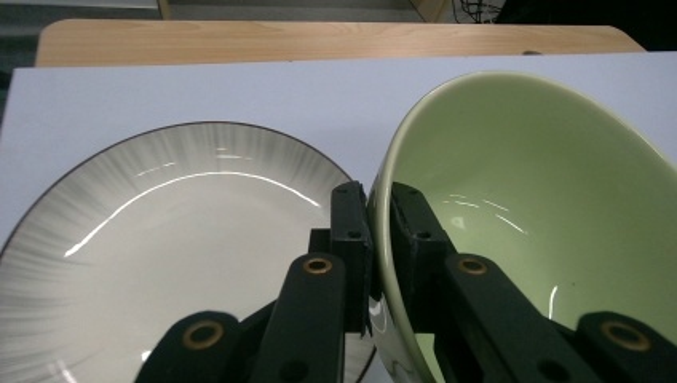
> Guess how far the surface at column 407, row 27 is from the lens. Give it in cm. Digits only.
42.8
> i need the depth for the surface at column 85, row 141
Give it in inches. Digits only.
8.9
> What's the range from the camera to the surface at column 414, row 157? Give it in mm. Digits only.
136
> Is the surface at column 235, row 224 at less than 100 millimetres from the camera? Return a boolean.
false
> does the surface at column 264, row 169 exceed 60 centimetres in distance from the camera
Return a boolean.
false
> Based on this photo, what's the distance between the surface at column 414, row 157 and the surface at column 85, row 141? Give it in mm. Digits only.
216
